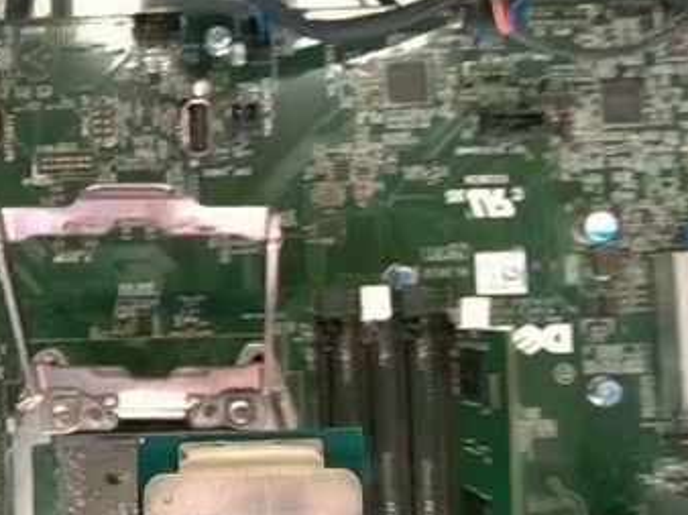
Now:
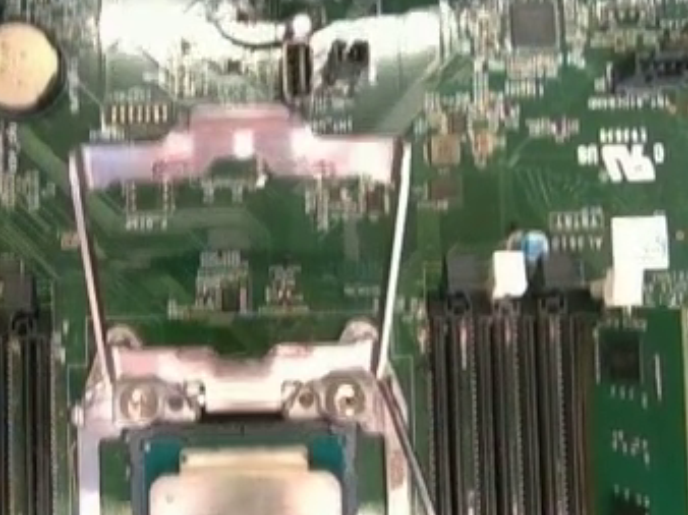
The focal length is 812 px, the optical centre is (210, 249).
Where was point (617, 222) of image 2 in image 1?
[480, 255]
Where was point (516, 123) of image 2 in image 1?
[393, 169]
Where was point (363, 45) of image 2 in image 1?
[255, 106]
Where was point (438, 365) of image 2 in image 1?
[323, 380]
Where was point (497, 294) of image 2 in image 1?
[365, 320]
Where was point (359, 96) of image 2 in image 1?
[256, 147]
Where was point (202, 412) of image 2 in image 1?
[119, 421]
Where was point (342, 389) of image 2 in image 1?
[237, 403]
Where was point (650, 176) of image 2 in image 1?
[509, 213]
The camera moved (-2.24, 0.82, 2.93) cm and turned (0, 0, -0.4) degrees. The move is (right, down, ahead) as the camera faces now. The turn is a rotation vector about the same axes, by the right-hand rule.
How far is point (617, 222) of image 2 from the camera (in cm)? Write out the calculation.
Same point in image 1: (480, 255)
Lens distortion: small
With the camera's turn undone = (480, 255) rotated by (0, 0, 0.4) degrees = (480, 257)
Shift in x = 480 - 617 = -137 px
Pixels from centre = 480 - 210 = 270 px
Depth = (focal length * move right - pixels from centre * move ahead) / shift = (812 * (-2.24) - 270 * 2.93) / (-137) = (-1818.88 - 791.1) / (-137) = -2609.98 / (-137) = 19.1 cm
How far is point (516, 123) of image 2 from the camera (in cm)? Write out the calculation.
Same point in image 1: (393, 169)
Lens distortion: small
With the camera's turn undone = (393, 169) rotated by (0, 0, 0.4) degrees = (394, 170)
Shift in x = 394 - 516 = -122 px
Pixels from centre = 394 - 210 = 184 px
Depth = (focal length * move right - pixels from centre * move ahead) / shift = (812 * (-2.24) - 184 * 2.93) / (-122) = (-1818.88 - 539.12) / (-122) = -2358 / (-122) = 19.3 cm
